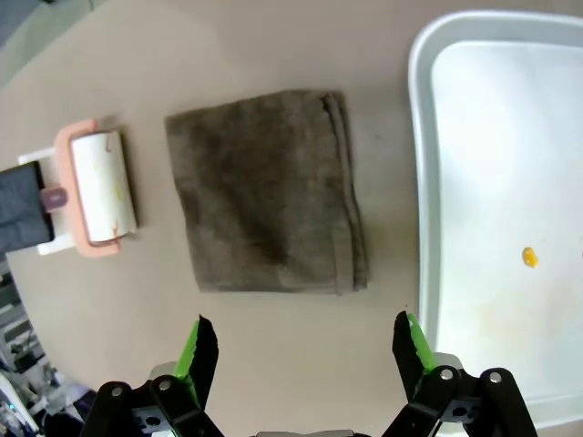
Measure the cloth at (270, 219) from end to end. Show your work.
Physical span ≈ 16.0 cm
Edges: (253, 97), (280, 291)
Apparent span = sqrt((280 - 253)^2 + (291 - 97)^2) = 196 px
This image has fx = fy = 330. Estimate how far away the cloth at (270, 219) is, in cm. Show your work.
Depth = focal length * physical span / apparent span = 330 * 16.0 / 196 = 26.9 cm
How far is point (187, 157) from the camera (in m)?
0.277
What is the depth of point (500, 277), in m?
0.225
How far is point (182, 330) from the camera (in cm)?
36.1
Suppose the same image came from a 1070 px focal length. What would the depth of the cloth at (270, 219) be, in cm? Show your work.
Depth = focal length * physical span / apparent span = 1070 * 16.0 / 196 = 87.3 cm
